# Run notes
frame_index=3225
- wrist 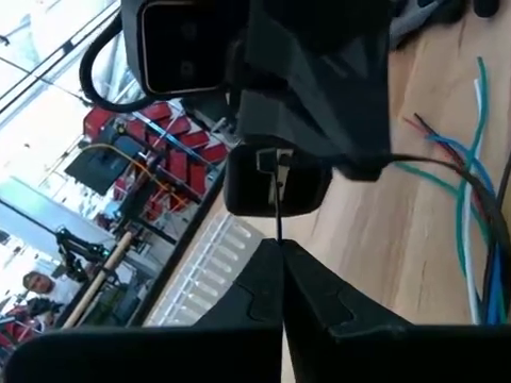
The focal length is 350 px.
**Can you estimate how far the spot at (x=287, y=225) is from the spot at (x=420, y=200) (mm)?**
160 mm

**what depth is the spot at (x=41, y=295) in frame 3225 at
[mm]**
2869 mm

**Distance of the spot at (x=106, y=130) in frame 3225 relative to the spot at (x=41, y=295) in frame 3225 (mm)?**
1570 mm

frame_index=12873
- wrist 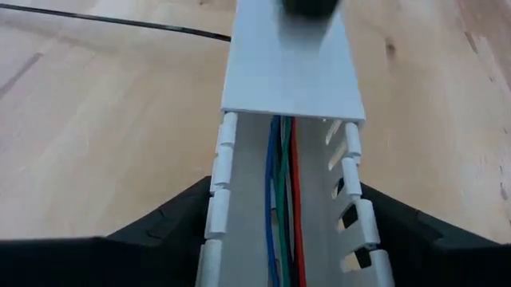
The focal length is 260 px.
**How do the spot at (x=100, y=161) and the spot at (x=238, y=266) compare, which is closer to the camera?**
the spot at (x=238, y=266)

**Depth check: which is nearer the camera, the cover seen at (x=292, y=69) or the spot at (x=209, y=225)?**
the spot at (x=209, y=225)

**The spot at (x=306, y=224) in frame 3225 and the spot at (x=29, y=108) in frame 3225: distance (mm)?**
3744 mm

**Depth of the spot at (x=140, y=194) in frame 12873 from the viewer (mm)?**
122 mm

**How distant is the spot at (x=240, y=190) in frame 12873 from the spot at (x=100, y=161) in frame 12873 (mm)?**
72 mm

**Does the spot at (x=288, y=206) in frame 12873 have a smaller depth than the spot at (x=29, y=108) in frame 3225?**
yes

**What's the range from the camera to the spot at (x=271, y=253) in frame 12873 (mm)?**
110 mm

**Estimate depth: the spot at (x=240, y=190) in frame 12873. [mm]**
125 mm

